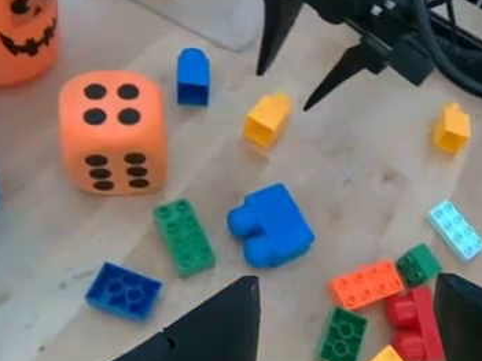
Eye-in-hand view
Along the gripper's pointing direction, how far is the fingertip plane from the blue brick @ x=124, y=291? -> 20.3 cm
How far must I translate sideways so my jaws align with the green brick @ x=176, y=218? -> Left 12.0 cm
Say whether the arm needs to shift left or right to align with the blue brick @ x=124, y=291. -> Left
side-to-side offset of the orange brick @ x=371, y=283 from fingertips -> Right 5.0 cm
How far in front of the tool tip does the green brick @ x=176, y=218 sit along the approach axis, ignoring sideways offset? -> 26.1 cm
How far in front of the end effector tip, along its axis, is the orange die @ x=114, y=144? -> 23.9 cm
Find the gripper-frame vertical offset from the pointing axis to the blue brick @ x=124, y=291. -> Down 11.9 cm
